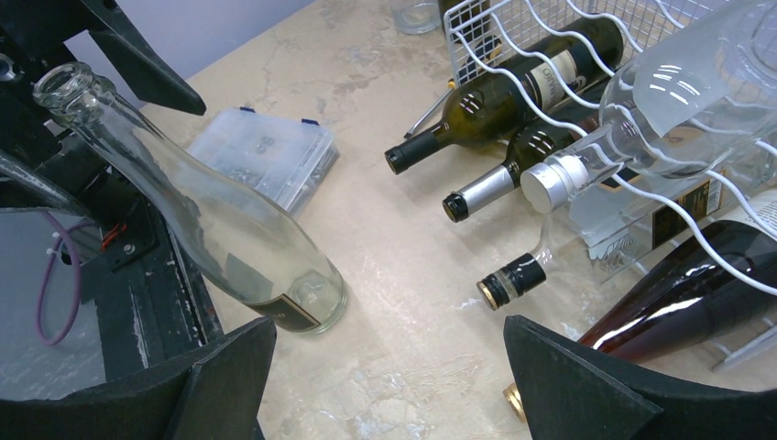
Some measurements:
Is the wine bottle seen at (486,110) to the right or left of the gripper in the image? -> Right.
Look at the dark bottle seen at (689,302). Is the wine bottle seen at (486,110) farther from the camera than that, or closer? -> Farther.
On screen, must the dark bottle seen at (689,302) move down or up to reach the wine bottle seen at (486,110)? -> Up.
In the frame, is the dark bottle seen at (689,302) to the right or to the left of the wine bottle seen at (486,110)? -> Right.
